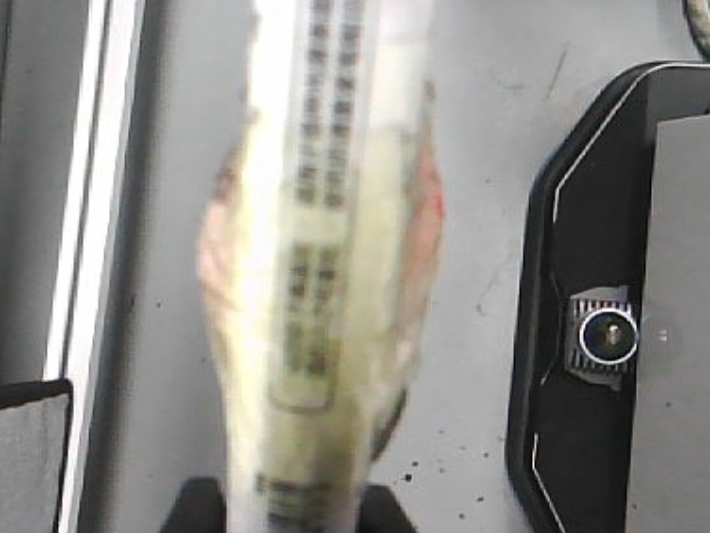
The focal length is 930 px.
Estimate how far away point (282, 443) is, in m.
0.086
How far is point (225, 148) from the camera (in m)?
1.015
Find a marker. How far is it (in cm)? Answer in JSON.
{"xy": [320, 235], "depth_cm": 7.6}
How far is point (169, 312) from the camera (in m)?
1.021
